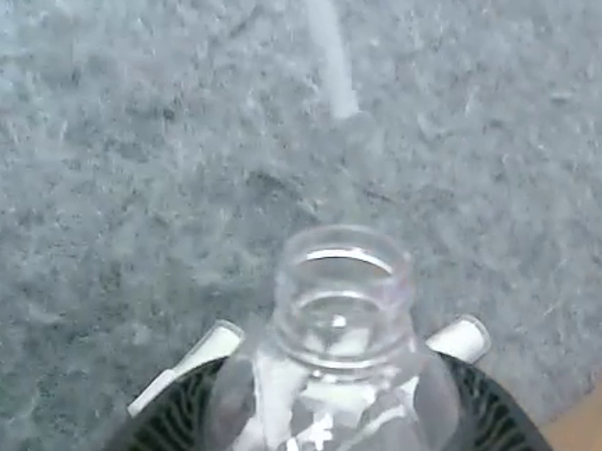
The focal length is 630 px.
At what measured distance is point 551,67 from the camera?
0.311m

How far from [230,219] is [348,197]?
4.9cm

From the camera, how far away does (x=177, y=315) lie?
0.220 metres

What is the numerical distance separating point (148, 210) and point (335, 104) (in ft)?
0.290

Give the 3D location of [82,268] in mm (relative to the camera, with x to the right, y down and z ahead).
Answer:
(-72, 15, 217)

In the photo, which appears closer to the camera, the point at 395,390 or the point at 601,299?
the point at 395,390

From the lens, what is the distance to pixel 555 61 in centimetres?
31.3

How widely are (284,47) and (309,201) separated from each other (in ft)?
0.216

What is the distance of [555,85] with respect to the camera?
308mm

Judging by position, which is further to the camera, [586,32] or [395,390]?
[586,32]

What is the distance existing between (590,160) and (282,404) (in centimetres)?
24.9

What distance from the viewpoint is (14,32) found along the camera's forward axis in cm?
23.4

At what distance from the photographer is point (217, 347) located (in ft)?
0.686

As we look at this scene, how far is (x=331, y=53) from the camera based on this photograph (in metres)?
0.270

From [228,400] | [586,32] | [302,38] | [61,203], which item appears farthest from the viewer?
[586,32]

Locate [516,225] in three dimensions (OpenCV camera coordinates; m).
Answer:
(0.097, 0.000, 0.276)

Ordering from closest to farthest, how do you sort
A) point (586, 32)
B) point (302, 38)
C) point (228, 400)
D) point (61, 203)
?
point (228, 400) → point (61, 203) → point (302, 38) → point (586, 32)

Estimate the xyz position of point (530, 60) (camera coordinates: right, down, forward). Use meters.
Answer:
(0.113, -0.082, 0.307)

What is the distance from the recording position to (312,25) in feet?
0.888

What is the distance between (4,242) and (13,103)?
0.159ft

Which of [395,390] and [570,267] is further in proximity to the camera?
[570,267]

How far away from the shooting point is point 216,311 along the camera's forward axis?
224mm

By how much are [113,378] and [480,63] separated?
21.2cm
